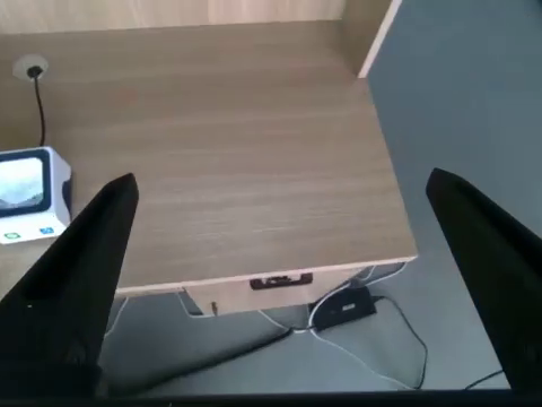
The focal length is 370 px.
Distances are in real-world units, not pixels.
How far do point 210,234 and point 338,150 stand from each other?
0.252m

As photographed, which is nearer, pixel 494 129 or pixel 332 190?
pixel 332 190

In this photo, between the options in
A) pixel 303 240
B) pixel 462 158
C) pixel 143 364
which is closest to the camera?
pixel 303 240

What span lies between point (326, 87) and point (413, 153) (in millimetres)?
886

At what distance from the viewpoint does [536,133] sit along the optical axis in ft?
5.013

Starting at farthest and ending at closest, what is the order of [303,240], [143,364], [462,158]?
[462,158] → [143,364] → [303,240]

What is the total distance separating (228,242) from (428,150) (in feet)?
3.769

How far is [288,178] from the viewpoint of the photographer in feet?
1.927

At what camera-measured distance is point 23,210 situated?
45.9 centimetres

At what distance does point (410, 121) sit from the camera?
1.469 m

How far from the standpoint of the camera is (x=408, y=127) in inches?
57.49

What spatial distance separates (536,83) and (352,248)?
5.169ft

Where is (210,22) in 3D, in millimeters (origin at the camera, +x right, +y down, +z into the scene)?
(-110, -331, 663)

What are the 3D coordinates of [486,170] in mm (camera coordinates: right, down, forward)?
(821, -128, 1444)

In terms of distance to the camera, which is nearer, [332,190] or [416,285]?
[332,190]

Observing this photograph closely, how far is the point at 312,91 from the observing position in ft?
2.147

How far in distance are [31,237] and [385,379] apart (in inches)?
41.27

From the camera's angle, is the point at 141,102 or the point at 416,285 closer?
the point at 141,102

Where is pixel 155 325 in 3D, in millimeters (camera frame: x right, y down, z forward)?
(-354, 371, 1106)

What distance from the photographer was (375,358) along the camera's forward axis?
1146 millimetres

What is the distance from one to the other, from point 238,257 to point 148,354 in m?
0.740

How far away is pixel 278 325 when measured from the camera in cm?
115.0

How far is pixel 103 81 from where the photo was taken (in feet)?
1.993
